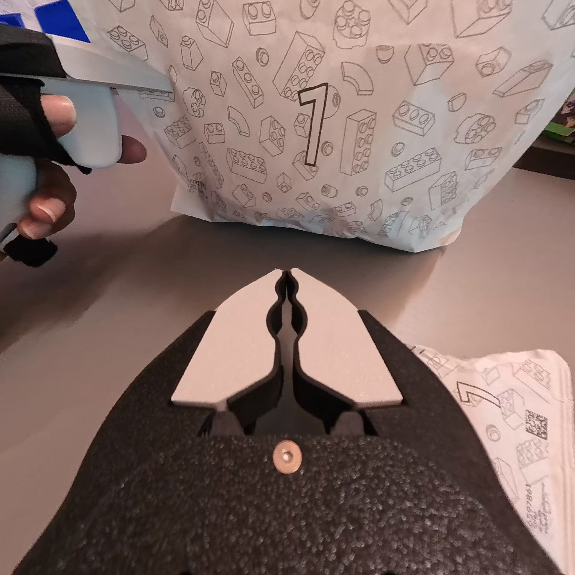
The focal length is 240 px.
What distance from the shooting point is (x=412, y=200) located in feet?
0.467

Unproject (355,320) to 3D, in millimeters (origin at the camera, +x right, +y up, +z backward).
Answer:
(25, -13, -91)

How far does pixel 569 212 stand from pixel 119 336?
0.389 metres

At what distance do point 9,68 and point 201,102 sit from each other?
0.080m

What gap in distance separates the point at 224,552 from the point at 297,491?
14mm

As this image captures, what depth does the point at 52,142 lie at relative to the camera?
4.79 inches

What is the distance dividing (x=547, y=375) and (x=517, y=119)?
134 millimetres

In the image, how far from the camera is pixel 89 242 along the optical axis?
22.9cm

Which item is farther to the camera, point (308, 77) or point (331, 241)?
point (331, 241)

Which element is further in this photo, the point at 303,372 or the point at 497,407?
the point at 497,407

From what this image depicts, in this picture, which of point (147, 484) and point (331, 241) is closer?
point (147, 484)

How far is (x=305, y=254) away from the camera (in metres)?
0.206

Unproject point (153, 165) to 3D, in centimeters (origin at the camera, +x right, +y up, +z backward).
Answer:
(-16.1, 14.7, -29.0)

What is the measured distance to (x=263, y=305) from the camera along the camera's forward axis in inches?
3.85

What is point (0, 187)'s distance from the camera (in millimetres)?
134

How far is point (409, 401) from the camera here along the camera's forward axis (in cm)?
6.4

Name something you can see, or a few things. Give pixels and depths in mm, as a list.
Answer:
- bag (342, 124): 116 mm

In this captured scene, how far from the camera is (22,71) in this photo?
0.109m
